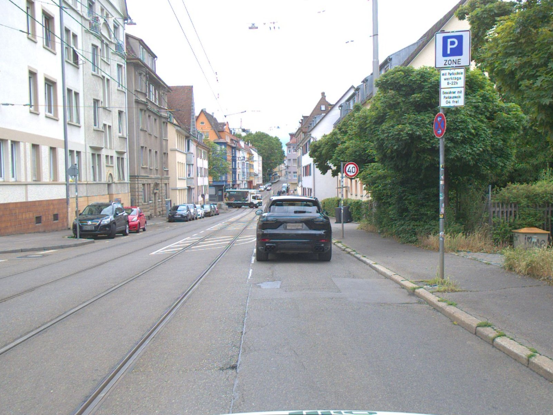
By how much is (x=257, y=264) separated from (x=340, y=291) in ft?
14.1

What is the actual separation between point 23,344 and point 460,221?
13.3m

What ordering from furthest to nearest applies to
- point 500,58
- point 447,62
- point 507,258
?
point 507,258 → point 447,62 → point 500,58

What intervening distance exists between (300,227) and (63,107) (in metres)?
22.2

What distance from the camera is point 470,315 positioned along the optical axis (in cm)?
727

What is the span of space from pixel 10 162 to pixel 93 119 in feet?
35.8

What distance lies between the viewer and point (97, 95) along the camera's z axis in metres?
36.4

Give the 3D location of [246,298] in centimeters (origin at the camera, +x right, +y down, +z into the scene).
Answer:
(-47, 136, 876)

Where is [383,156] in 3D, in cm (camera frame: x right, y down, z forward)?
(351, -160, 1814)

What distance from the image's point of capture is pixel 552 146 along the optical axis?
7.59 m

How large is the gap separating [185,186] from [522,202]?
63143mm

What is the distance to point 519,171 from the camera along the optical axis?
2436 cm

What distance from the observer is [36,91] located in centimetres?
2795

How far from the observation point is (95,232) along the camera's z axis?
26.0 m

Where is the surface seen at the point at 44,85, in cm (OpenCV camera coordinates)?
(-1169, -586, 2878)

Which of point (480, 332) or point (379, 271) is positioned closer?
point (480, 332)

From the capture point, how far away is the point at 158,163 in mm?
60005

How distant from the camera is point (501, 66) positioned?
7.59m

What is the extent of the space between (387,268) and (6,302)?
7467 millimetres

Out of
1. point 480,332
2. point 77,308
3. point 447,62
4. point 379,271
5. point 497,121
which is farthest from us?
point 497,121

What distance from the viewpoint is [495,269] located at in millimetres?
11035

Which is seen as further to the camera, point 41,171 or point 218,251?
point 41,171

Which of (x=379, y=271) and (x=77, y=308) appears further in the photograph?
(x=379, y=271)
